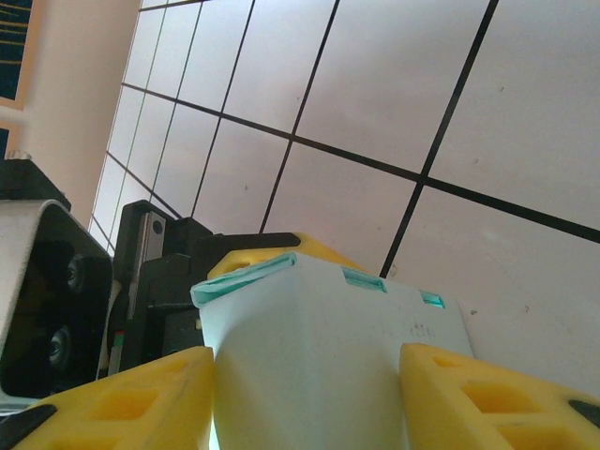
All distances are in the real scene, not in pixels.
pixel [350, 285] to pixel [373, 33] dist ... 0.16 metres.
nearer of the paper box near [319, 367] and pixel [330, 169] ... The paper box near [319, 367].
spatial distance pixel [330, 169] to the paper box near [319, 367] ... 0.14 metres.
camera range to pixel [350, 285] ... 0.10 metres.
